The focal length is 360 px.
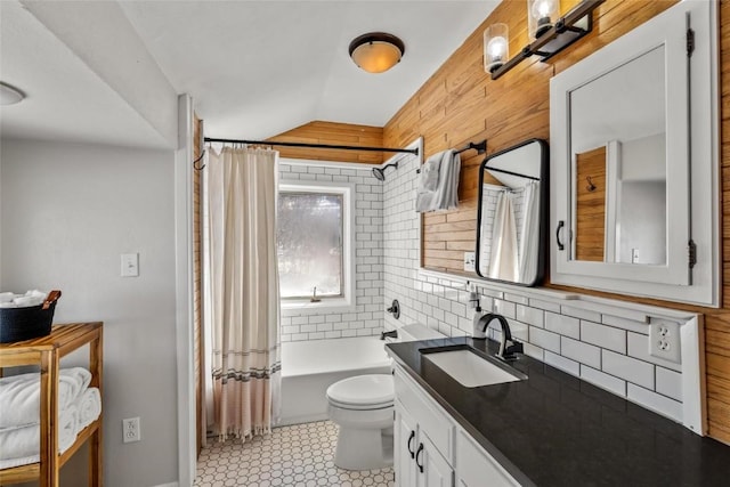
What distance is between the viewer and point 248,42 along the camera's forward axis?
1.71 meters

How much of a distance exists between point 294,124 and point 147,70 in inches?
67.0

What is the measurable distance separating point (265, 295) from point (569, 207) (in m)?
2.01

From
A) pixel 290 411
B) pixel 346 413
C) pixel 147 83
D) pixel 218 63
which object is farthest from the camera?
pixel 290 411

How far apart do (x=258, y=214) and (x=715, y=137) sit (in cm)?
234

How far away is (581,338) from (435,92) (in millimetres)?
1778

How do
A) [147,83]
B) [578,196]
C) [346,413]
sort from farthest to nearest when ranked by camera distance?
[346,413] → [147,83] → [578,196]

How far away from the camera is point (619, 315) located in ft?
3.63

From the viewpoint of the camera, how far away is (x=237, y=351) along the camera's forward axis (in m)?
2.50

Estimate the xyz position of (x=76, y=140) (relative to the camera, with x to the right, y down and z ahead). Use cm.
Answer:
(-144, -51, 178)

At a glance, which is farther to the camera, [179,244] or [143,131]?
[179,244]

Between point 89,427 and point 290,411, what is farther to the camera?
point 290,411

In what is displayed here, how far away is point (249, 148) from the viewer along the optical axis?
8.54 feet

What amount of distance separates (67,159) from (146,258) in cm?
62

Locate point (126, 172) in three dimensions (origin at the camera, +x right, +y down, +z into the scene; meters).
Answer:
(-1.28, -0.38, 1.90)

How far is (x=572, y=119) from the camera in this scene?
131cm

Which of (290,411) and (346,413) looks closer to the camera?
(346,413)

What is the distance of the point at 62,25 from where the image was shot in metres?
0.90

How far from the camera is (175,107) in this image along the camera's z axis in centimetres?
193

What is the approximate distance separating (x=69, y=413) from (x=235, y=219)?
4.52 feet

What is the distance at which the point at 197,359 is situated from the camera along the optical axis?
2375 millimetres

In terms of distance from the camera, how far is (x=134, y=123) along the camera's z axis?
5.06 ft

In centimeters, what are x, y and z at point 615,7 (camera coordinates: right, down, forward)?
(82, -78, 117)
